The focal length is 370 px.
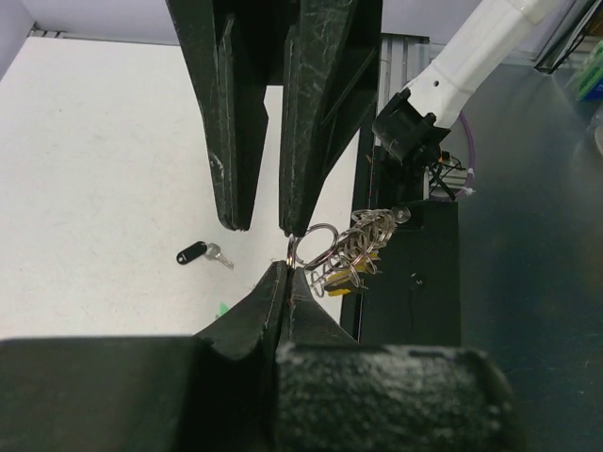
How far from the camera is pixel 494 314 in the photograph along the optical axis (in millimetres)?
499

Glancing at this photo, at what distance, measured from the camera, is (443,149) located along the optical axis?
2.004ft

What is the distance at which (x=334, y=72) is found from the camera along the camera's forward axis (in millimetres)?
117

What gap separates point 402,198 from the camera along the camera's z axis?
0.565 meters

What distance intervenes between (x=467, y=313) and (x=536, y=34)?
0.519 meters

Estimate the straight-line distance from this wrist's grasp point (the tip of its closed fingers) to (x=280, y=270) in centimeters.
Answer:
1.6

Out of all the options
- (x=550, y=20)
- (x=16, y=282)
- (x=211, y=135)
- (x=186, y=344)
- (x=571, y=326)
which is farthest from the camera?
(x=550, y=20)

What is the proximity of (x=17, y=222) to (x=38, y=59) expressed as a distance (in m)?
0.370

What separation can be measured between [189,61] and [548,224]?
592 mm

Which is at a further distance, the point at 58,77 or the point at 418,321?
the point at 58,77

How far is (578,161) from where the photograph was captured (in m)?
0.589

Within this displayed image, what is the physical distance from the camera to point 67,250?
564 millimetres

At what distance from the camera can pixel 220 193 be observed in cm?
14.1

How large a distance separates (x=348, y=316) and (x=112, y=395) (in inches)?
19.44

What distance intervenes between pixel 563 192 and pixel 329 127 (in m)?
0.587

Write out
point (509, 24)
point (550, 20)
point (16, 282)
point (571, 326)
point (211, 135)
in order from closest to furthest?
point (211, 135) → point (509, 24) → point (571, 326) → point (16, 282) → point (550, 20)

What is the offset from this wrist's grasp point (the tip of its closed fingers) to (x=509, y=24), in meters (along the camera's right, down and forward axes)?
(0.223, -0.230, 0.231)

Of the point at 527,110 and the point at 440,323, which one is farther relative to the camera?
the point at 527,110

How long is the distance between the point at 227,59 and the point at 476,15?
15.37 inches

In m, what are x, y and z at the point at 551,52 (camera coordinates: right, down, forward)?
(0.443, -0.313, 0.644)

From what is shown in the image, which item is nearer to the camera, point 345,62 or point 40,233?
point 345,62

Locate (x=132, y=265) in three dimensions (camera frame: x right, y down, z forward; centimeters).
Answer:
(-25.0, 5.2, 55.1)

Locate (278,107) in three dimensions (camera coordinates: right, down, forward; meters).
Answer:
(-0.038, -0.217, 0.658)

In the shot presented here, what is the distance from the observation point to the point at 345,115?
14.7 centimetres

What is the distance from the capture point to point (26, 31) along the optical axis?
777 mm

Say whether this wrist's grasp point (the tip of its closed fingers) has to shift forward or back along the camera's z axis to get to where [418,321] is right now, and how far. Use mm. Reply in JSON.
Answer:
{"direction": "forward", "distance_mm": 349}

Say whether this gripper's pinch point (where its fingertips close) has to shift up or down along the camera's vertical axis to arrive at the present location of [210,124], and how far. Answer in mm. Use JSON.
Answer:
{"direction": "up", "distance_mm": 54}
